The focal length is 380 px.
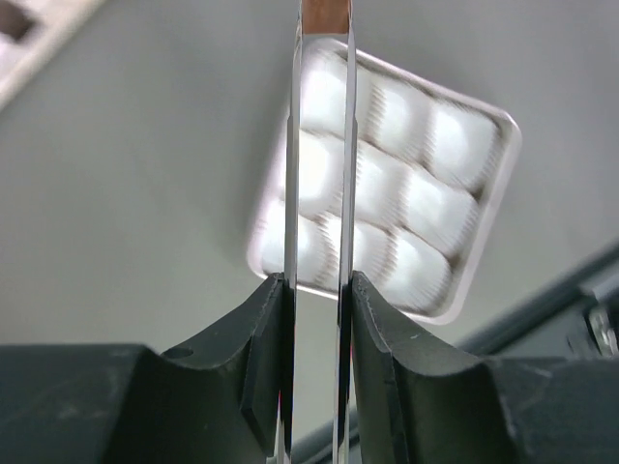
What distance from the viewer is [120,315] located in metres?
0.320

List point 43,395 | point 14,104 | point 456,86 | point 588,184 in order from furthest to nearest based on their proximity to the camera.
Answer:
1. point 588,184
2. point 456,86
3. point 14,104
4. point 43,395

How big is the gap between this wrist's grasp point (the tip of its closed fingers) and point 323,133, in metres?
0.180

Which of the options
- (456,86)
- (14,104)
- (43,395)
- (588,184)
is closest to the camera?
(43,395)

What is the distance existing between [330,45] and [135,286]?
0.250 metres

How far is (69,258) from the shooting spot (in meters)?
0.304

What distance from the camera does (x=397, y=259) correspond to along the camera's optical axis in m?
0.335

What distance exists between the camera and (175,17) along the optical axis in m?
0.292

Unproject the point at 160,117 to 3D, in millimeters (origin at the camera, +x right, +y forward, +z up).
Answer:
(-124, 301, 92)

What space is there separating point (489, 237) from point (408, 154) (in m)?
0.136

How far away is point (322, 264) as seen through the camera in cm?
31.6

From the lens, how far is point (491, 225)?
0.378 metres

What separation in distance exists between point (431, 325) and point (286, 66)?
0.927ft

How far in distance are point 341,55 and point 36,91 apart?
0.232 m

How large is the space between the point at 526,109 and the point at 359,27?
0.183 meters

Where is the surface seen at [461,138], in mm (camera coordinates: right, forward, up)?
(133, 339, 85)

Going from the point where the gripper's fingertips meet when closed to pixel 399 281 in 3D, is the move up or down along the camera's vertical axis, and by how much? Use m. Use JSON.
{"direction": "down", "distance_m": 0.025}

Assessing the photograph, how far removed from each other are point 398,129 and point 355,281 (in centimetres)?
22.0

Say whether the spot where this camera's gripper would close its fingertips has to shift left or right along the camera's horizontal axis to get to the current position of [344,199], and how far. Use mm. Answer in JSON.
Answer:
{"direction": "right", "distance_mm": 24}

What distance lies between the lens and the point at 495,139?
0.326m

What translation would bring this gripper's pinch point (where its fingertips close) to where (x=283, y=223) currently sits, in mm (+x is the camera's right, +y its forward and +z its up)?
(-26, 160, 26)

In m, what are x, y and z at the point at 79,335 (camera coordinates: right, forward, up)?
(-0.198, 0.316, -0.087)

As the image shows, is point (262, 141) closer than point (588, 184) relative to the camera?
Yes

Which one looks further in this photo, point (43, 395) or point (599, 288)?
point (599, 288)

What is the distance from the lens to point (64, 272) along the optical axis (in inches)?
12.02

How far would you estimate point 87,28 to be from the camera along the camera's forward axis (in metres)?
0.281

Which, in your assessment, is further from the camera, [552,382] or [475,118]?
[475,118]
